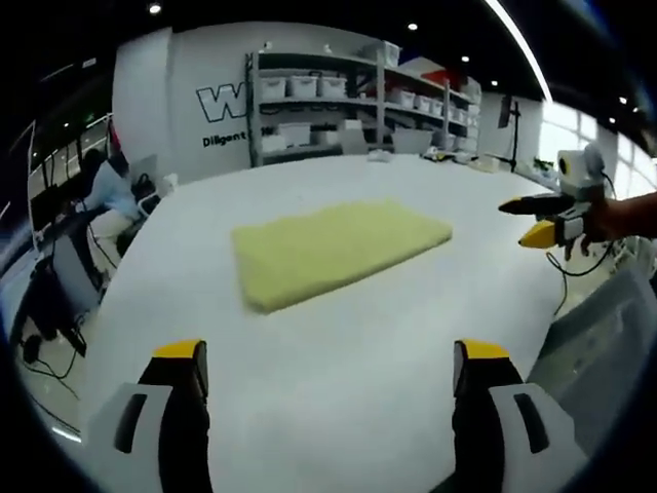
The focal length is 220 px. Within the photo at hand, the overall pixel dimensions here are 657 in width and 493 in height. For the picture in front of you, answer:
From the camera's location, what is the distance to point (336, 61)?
6.157 feet

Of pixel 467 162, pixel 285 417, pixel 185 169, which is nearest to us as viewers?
pixel 285 417

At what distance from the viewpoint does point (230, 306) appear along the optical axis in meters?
0.24

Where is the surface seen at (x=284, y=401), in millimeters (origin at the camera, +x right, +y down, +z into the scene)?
(-40, 128, 144)

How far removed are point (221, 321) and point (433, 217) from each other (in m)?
0.45

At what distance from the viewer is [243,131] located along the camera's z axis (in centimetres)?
219.4

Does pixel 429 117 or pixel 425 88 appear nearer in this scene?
pixel 425 88

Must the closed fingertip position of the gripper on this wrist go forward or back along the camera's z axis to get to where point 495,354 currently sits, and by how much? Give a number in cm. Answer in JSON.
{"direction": "back", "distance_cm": 5.4}

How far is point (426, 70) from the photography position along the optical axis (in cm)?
293.8

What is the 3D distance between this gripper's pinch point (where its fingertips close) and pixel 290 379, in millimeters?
85

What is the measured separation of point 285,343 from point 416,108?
11.418 ft

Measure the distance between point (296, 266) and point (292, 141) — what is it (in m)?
2.28

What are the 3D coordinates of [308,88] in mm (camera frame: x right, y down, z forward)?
(-255, -1627, 1829)

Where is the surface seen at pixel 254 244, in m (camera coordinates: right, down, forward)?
(-0.132, -0.001, 0.349)

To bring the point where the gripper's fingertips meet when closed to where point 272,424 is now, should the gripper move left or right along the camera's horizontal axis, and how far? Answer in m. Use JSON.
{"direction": "left", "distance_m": 0.045}

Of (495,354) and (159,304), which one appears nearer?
(495,354)

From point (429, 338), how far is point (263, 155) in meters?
2.13

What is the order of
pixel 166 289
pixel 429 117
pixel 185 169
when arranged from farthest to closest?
pixel 429 117
pixel 185 169
pixel 166 289

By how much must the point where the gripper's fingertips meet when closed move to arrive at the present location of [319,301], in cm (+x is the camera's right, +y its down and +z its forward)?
(-1.3, 1.4, 12.3)

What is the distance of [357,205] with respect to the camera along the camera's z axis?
1.628 feet

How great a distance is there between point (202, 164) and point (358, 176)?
2.21 meters

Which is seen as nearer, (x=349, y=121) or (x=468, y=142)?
(x=349, y=121)

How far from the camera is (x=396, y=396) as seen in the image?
145 millimetres

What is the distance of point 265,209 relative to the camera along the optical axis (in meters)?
0.50

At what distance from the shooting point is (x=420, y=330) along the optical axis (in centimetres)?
20.5

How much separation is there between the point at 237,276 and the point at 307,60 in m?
2.60

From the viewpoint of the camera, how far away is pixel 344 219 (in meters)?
0.43
